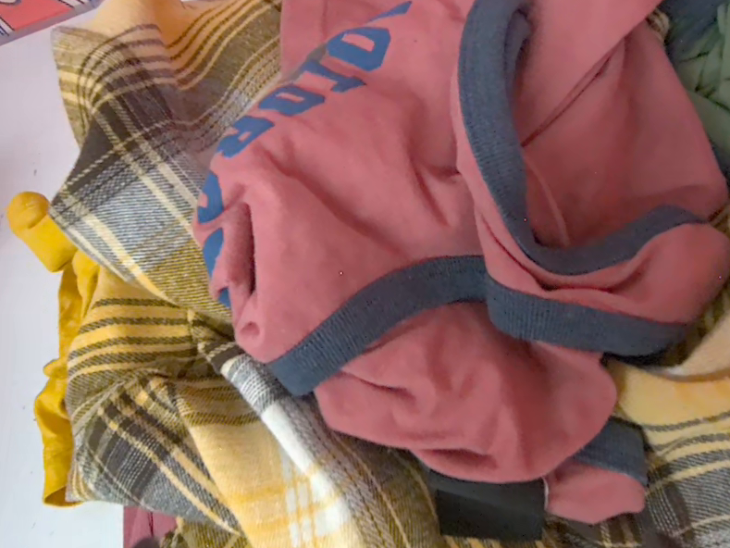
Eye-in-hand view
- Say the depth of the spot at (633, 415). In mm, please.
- Maybe 216 mm.
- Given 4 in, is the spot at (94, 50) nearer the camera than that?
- No
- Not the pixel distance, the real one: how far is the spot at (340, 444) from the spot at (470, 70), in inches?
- Around 5.1 in, point to point.
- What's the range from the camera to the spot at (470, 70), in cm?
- It's 21.1 cm away.
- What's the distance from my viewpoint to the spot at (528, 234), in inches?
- About 8.3 in from the camera.
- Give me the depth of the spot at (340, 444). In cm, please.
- About 22.1 cm from the camera.
